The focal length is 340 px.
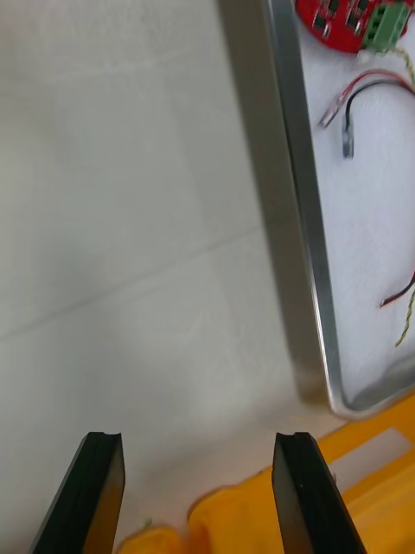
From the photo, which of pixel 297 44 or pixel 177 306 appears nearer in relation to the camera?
pixel 297 44

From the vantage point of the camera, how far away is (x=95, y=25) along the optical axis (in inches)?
5.26

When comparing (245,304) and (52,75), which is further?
(245,304)

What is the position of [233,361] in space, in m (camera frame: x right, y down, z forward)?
(0.022, 0.055, 0.222)

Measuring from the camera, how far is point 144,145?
0.16 metres

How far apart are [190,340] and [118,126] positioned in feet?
0.40

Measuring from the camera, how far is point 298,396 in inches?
10.20

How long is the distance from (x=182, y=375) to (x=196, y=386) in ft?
0.05

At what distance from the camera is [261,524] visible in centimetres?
24.4

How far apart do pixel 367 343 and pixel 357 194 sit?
11.8cm

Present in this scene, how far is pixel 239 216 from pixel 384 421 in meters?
0.22

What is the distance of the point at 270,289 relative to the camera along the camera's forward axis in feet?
0.69

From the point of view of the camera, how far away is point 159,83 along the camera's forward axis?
0.489 feet

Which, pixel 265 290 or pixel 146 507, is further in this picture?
pixel 146 507

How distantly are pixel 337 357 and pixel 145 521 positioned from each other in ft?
0.61

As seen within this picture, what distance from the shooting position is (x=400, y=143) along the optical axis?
0.671ft

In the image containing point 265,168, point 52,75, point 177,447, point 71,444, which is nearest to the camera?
point 52,75

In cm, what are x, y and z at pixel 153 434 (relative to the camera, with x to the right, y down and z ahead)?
(-3.0, 10.2, 22.1)

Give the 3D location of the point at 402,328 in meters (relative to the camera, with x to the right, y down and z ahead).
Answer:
(0.160, 0.041, 0.267)

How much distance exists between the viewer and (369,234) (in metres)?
0.22

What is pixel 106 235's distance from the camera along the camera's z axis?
0.541 feet

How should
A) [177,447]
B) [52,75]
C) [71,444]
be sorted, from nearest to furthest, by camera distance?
[52,75] → [71,444] → [177,447]

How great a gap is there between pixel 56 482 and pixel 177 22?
257 mm
